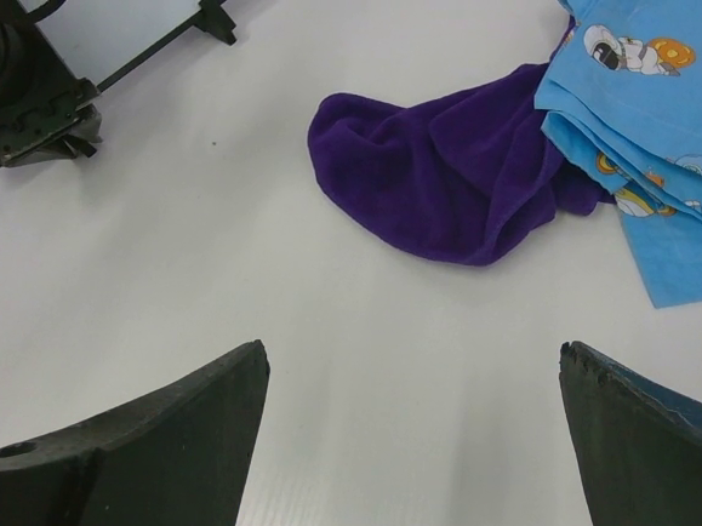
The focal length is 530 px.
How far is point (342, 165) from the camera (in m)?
0.359
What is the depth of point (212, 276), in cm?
34.3
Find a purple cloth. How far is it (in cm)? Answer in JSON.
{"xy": [446, 172], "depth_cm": 35.1}
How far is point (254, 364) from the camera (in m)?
0.137
